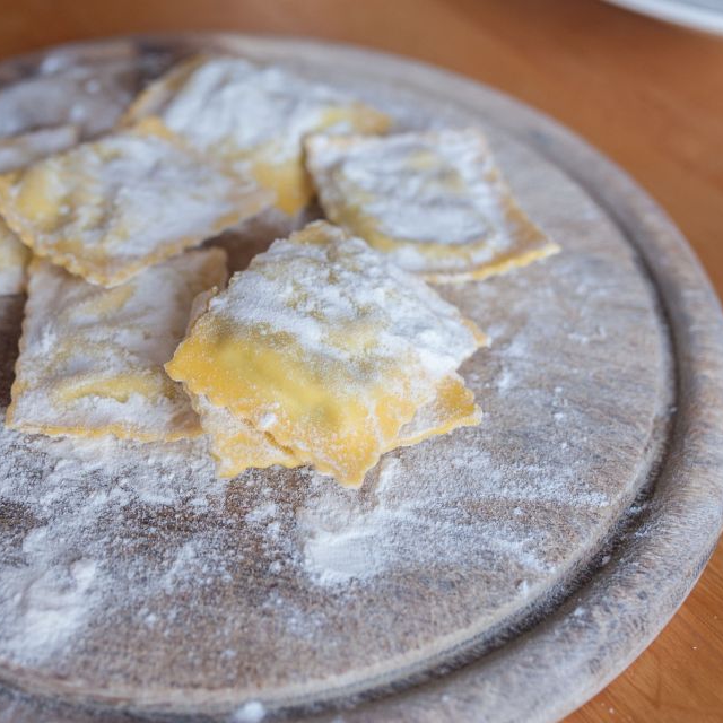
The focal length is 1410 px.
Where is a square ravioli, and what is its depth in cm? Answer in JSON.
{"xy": [323, 351], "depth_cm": 34.8}
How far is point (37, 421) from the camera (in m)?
0.361
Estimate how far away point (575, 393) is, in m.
0.379
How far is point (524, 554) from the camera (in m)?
0.342
